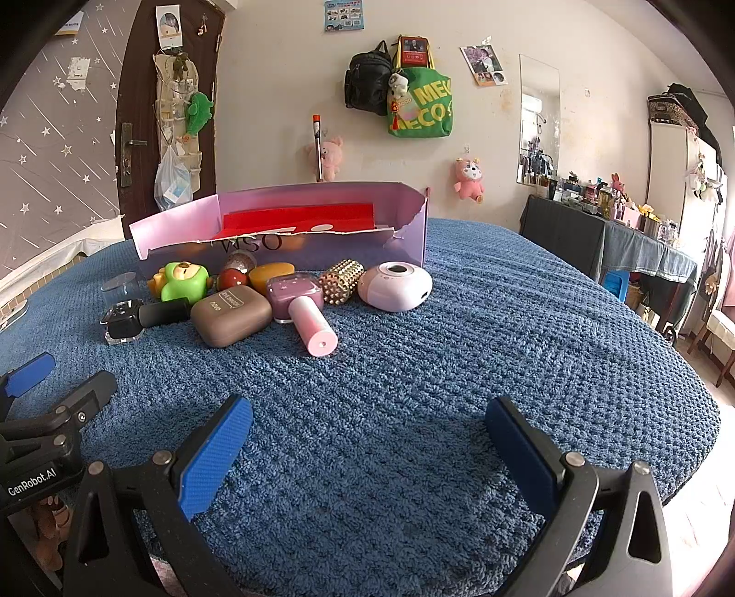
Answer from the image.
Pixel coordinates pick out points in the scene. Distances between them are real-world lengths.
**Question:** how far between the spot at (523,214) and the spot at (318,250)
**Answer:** 159.0 centimetres

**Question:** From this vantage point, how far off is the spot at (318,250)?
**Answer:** 23.3 centimetres

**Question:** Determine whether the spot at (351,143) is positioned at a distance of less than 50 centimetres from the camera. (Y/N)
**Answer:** N

